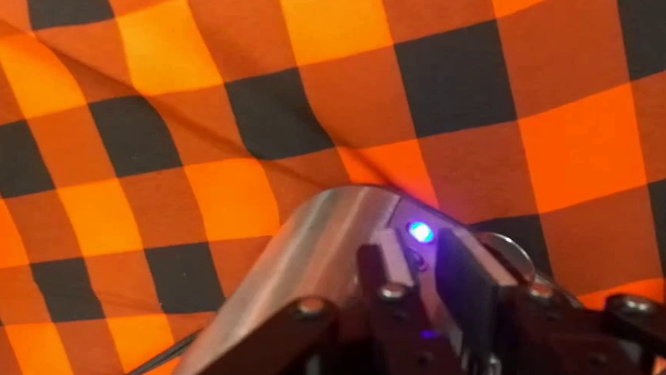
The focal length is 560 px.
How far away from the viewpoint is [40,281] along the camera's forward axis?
1.123ft

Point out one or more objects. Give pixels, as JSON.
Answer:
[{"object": "violet-blue light", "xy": [420, 231]}]

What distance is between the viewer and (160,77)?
0.277m

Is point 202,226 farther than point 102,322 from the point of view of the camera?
No

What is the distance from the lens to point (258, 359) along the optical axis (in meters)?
0.102

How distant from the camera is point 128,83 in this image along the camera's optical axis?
283mm

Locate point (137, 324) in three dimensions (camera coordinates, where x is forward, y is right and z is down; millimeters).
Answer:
(333, -118, 83)

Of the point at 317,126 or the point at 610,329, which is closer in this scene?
the point at 610,329

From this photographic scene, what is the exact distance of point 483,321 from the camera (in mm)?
144

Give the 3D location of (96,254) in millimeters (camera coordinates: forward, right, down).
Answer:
(324, -138, 39)

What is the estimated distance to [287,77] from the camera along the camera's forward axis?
26.0 cm

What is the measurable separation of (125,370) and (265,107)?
19.8cm

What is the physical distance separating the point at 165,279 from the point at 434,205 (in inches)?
6.28

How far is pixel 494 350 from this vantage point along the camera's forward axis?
0.139 metres

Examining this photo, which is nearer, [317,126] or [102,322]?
[317,126]

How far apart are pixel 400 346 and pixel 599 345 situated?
0.037 meters

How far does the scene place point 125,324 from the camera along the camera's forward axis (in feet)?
1.102

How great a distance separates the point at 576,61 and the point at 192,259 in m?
0.212
